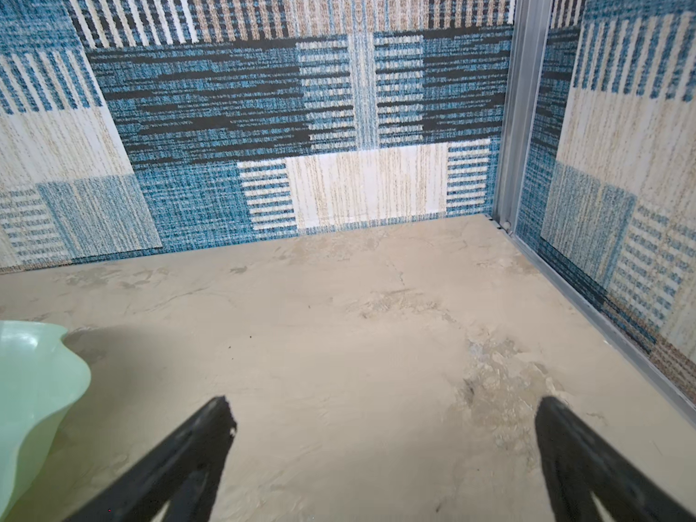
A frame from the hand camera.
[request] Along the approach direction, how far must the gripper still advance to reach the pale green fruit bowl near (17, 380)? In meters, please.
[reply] 0.11 meters
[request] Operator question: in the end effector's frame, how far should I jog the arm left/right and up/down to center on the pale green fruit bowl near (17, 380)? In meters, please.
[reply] Left 0.27 meters; down 0.10 meters
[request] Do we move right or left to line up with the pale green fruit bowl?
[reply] Left
